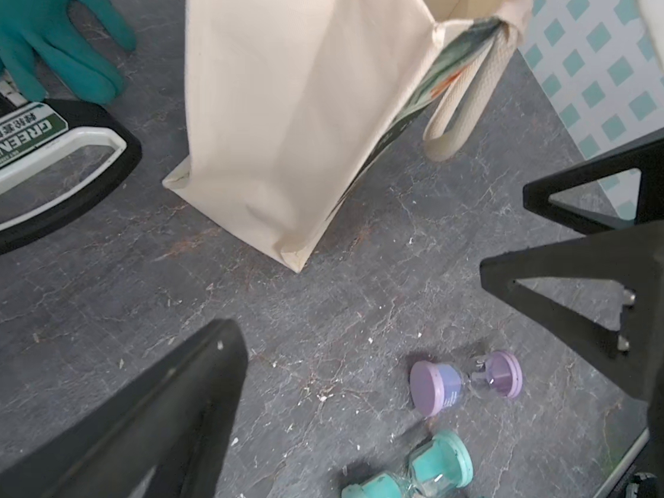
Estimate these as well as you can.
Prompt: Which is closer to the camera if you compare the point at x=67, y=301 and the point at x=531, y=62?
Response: the point at x=67, y=301

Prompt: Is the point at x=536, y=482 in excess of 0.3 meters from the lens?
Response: yes

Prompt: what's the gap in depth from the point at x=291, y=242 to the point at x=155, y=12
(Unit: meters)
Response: 0.080 meters

